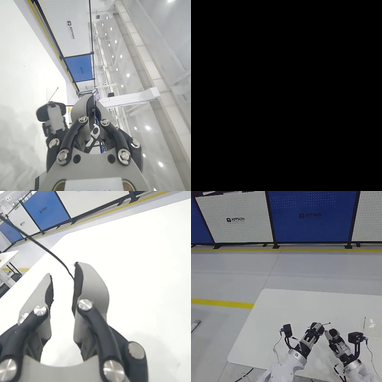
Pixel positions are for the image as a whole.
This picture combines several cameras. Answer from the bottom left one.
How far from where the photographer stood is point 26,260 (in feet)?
8.943

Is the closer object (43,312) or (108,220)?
(43,312)

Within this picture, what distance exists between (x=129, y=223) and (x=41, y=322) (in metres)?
0.447

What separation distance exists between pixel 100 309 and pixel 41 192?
358.2cm

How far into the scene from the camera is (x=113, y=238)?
42.4 centimetres

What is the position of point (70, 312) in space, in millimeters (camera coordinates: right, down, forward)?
(-51, 51, 289)

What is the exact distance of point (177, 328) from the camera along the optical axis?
199 mm

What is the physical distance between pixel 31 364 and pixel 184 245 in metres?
0.314

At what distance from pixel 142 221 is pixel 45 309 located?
0.422 m

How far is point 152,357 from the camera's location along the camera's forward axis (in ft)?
0.610

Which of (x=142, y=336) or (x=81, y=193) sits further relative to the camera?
(x=81, y=193)

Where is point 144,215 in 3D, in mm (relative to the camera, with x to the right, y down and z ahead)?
(139, -212, 434)

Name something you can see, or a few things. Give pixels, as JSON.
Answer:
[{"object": "zip tie", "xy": [13, 225]}]

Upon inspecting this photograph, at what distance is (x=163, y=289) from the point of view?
0.244m

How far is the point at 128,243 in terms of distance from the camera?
37.3 centimetres

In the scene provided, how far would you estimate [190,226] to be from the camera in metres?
0.320

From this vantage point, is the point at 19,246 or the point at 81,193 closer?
the point at 81,193

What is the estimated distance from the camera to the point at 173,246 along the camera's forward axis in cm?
30.0
